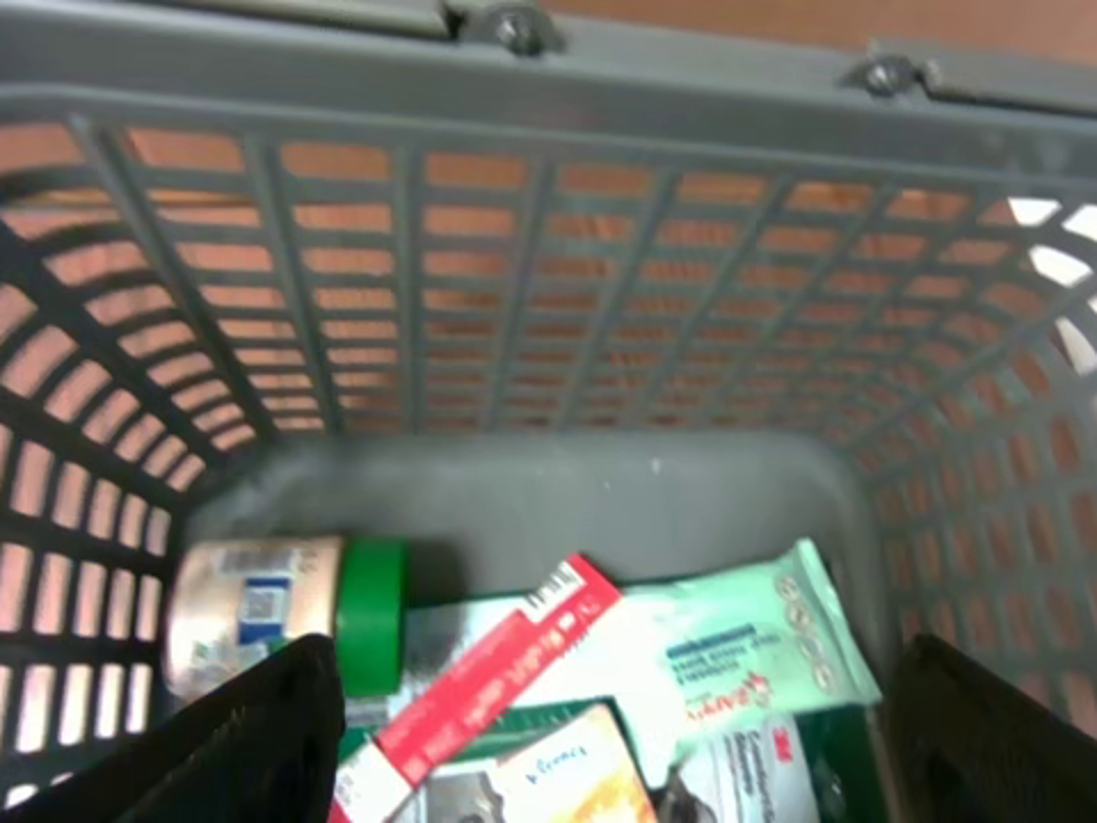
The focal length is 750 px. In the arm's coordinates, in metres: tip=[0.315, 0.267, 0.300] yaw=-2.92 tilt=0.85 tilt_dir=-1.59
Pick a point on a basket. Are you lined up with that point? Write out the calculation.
Basket: pixel (887, 300)
Going straight down, the gripper lands at: (458, 685)
Gap right in the image ≈ 0.148 m
Gap up in the image ≈ 0.147 m
Image right, in the arm's axes = (cos(yaw), sin(yaw)) = (cos(-2.92), sin(-2.92)) = (-0.976, -0.220)
Image up, in the arm's axes = (-sin(yaw), cos(yaw)) = (0.220, -0.976)
Move = gap right × image right + gap up × image up = 0.148 × (-0.976, -0.220) + 0.147 × (0.220, -0.976) = (-0.112, -0.176) m
Goal = tip + move = (0.315, 0.267) + (-0.112, -0.176) = (0.203, 0.091) m
Length of the move = √((-0.112)² + (-0.176)²) = 0.209 m
Lined up (within 0.02 m)? 0.209 ≥ 0.02, so no
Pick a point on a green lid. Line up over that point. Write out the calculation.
Green lid: pixel (373, 561)
Going straight down, the gripper lands at: (458, 685)
Gap right in the image ≈ -0.040 m
Gap up in the image ≈ 0.047 m
Image right, in the arm's axes = (cos(yaw), sin(yaw)) = (cos(-2.92), sin(-2.92)) = (-0.976, -0.220)
Image up, in the arm's axes = (-sin(yaw), cos(yaw)) = (0.220, -0.976)
Move = gap right × image right + gap up × image up = -0.040 × (-0.976, -0.220) + 0.047 × (0.220, -0.976) = (0.049, -0.037) m
Goal = tip + move = (0.315, 0.267) + (0.049, -0.037) = (0.364, 0.230) m
Length of the move = √(0.049² + (-0.037)²) = 0.061 m
Lined up before moving (within 0.02 m)? 0.061 ≥ 0.02, so no
